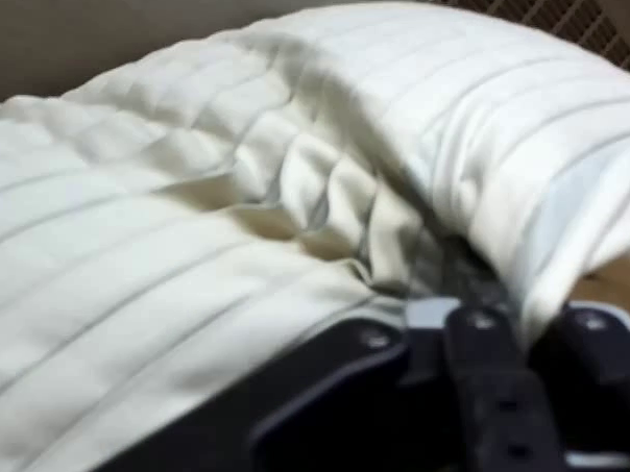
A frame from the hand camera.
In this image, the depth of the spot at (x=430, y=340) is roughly 130 millimetres.
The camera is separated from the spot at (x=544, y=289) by 134 millimetres.
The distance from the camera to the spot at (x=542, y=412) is 96 millimetres.
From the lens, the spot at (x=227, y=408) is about 104 millimetres away.
